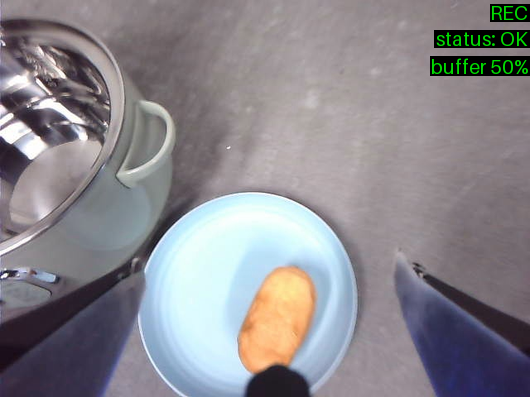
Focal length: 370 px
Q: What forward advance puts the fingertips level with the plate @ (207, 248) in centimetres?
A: 22.0 cm.
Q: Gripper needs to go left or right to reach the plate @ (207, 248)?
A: left
